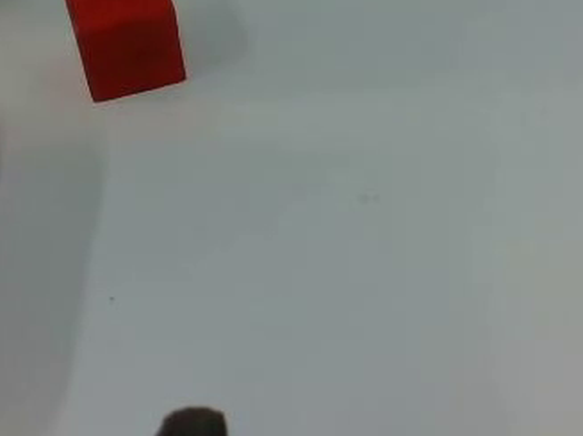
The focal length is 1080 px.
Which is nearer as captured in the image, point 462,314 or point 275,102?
point 462,314

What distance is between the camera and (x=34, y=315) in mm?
466

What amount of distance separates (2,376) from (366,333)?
0.494 feet

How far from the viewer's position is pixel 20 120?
53.8 cm

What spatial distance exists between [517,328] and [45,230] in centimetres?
21.3

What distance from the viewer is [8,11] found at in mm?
589

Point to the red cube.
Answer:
(122, 24)

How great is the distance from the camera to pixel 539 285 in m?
0.464

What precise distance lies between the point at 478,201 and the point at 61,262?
7.44 inches

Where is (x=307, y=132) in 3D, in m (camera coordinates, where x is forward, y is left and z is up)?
(0.524, -0.008, 0.042)

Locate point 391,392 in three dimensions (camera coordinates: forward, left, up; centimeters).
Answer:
(43.5, -4.0, -7.0)

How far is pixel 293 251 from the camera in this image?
481 millimetres

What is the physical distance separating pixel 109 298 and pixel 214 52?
15.7cm

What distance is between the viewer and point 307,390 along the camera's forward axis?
43.7cm

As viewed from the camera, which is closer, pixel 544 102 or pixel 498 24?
pixel 544 102

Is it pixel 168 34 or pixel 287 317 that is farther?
pixel 168 34

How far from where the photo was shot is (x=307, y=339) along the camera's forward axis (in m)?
0.452

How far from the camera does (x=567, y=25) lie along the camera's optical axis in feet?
1.846
